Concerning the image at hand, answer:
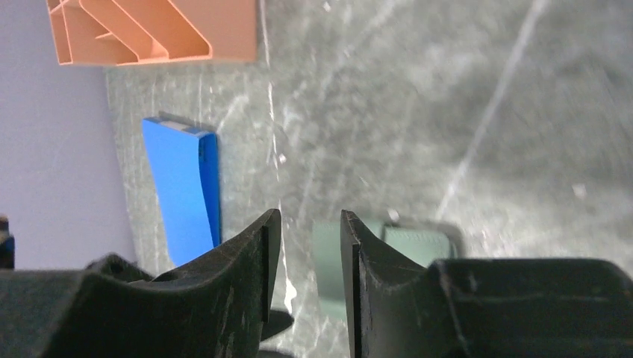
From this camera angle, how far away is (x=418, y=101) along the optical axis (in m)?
0.185

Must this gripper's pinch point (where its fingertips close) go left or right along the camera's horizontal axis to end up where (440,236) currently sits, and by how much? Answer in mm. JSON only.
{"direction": "right", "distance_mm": 73}

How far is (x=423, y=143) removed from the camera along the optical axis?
18.7 centimetres

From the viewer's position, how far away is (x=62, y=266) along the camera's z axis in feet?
1.963

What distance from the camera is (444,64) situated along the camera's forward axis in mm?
171

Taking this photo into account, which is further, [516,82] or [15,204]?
[15,204]

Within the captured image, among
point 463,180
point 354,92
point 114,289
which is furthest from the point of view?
point 354,92

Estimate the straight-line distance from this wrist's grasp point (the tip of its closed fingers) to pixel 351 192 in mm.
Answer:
87

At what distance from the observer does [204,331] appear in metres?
0.057

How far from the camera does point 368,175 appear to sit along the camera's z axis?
0.218 meters

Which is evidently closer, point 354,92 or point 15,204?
point 354,92

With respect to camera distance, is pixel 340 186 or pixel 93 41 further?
pixel 93 41

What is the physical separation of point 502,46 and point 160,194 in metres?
0.449

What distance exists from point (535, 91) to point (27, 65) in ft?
2.422

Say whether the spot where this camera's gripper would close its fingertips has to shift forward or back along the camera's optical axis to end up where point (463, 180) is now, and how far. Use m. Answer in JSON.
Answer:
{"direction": "forward", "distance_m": 0.025}

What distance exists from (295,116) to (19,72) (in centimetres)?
58.0

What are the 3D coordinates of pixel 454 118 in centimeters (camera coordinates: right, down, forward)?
(7.1, -3.2, 17.2)

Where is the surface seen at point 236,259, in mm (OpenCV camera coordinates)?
(-23, 22, 88)

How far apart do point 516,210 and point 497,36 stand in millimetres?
84

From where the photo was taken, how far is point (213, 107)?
34.3 centimetres

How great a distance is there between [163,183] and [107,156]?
29.1 centimetres

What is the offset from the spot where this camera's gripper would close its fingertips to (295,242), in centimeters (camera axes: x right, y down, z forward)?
(-1.8, 3.8, 13.7)

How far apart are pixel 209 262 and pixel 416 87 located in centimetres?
14.8

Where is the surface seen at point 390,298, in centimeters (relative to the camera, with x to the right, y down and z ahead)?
(0.9, 1.7, 4.4)

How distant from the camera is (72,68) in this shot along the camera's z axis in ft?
1.934

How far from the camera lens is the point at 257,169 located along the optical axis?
1.011ft

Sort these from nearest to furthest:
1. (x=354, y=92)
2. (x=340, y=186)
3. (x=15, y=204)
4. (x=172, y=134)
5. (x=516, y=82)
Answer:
(x=516, y=82), (x=354, y=92), (x=340, y=186), (x=172, y=134), (x=15, y=204)
